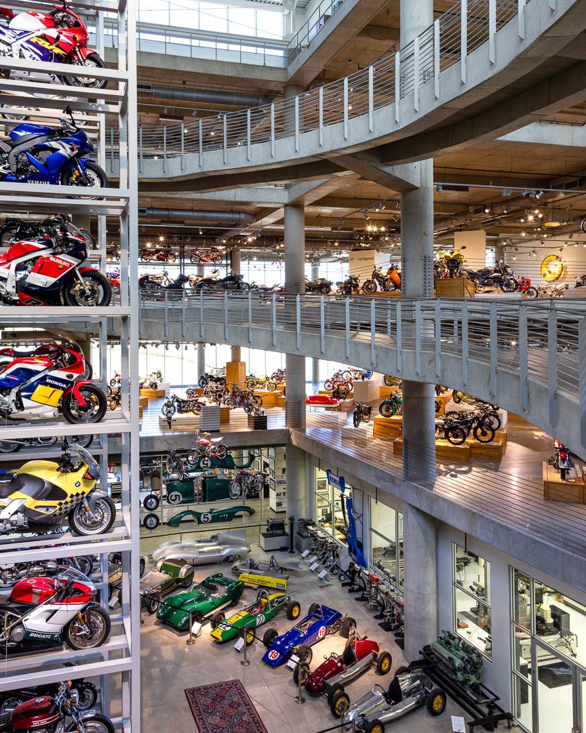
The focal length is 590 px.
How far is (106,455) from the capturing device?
598 centimetres

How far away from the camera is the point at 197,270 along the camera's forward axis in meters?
35.9

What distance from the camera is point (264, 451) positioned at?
67.6 feet

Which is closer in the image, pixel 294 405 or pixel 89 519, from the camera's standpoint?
pixel 89 519

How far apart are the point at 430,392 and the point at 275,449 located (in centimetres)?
887

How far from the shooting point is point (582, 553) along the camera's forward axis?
26.5 ft

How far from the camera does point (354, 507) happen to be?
53.4 ft

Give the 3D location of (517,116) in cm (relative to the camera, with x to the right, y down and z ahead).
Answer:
(327, -367, 893)

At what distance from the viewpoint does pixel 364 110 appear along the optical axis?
11598 mm

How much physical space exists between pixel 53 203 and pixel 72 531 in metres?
2.41

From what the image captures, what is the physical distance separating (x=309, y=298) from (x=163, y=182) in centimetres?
588

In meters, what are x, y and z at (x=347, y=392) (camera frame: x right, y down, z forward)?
(2.23, 1.07, 24.78)

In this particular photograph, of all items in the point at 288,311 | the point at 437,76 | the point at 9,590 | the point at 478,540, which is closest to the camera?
the point at 9,590

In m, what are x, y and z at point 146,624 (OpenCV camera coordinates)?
(-3.31, 5.80, 12.99)

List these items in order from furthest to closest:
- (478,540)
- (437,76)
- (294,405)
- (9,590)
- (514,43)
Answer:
1. (294,405)
2. (478,540)
3. (437,76)
4. (514,43)
5. (9,590)

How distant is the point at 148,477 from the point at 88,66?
55.1ft

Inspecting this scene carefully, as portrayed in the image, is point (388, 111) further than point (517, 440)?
No

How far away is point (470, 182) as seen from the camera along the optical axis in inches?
736

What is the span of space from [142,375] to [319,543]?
68.4 ft

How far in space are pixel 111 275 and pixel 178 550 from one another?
774cm

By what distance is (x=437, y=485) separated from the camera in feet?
38.5

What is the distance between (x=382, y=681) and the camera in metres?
11.2

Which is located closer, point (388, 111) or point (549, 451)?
point (388, 111)
